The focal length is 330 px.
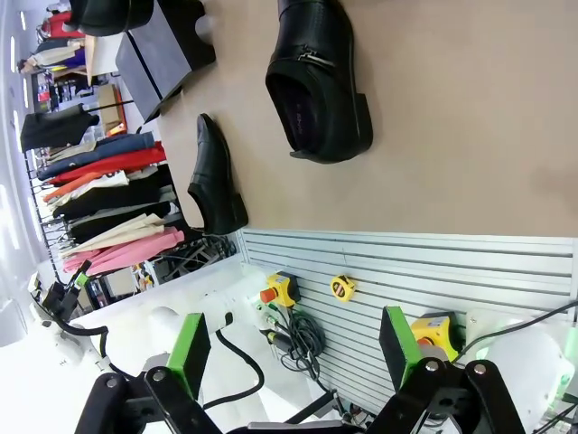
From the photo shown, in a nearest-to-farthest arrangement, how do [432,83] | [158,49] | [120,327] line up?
[432,83], [158,49], [120,327]

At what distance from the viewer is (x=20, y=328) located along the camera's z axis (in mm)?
3113

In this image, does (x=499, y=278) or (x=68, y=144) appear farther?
(x=68, y=144)

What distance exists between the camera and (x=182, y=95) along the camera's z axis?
796 millimetres

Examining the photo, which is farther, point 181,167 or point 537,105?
point 181,167

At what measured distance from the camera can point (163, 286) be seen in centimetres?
211.7

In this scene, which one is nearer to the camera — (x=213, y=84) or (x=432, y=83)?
(x=432, y=83)

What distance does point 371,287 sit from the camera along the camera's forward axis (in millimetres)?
685

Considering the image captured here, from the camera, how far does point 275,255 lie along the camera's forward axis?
96.2 centimetres

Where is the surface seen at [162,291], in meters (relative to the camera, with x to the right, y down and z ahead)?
(-0.849, 0.447, 2.019)

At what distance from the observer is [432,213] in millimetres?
359

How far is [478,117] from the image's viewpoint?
10.86 inches

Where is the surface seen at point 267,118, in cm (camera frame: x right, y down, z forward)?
(-4.0, -18.2, 54.9)

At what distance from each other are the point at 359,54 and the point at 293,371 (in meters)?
1.074

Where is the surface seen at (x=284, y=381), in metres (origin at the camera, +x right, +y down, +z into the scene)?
(-0.023, 0.627, 1.205)

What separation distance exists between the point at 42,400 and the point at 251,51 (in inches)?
73.94

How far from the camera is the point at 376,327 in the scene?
2.339 feet

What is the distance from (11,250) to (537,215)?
19.232 feet

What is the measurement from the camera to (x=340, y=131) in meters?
0.354

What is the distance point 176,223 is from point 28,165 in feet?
20.017

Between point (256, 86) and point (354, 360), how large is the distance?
28.00 inches

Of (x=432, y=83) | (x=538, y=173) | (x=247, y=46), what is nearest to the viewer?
(x=538, y=173)

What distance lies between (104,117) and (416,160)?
6.642 m
